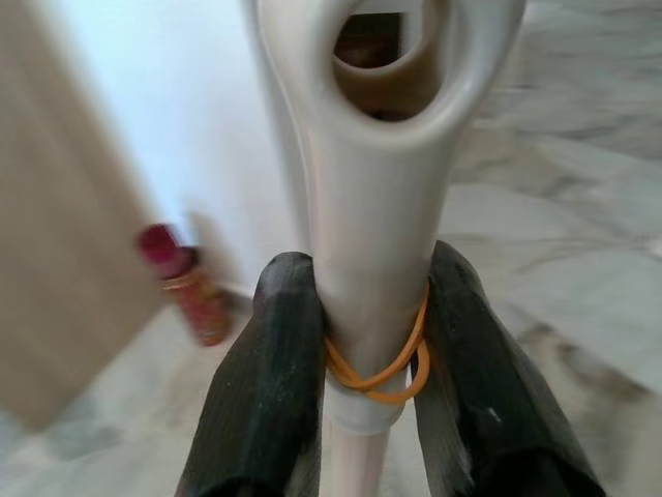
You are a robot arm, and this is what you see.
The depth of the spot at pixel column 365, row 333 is 7.6 cm.
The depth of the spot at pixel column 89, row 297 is 93.3 cm.
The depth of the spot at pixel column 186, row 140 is 78.5 cm.
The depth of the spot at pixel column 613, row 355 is 88.6 cm.
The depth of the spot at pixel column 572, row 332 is 93.0 cm.
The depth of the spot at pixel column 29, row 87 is 77.8 cm.
